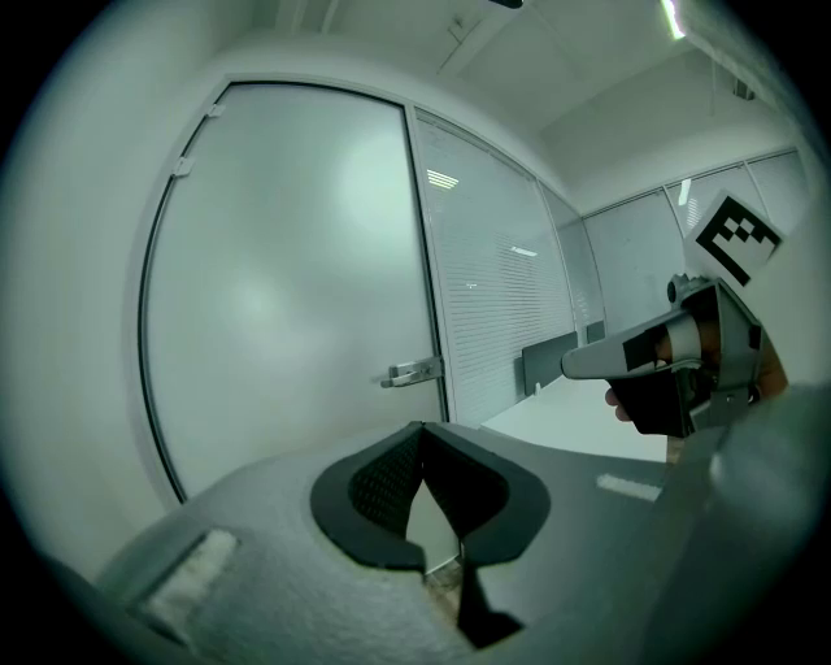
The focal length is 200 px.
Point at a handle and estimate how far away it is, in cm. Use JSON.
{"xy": [413, 376], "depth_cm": 56.3}
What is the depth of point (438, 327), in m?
0.632
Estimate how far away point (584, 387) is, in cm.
74.4
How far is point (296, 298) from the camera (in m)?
0.449
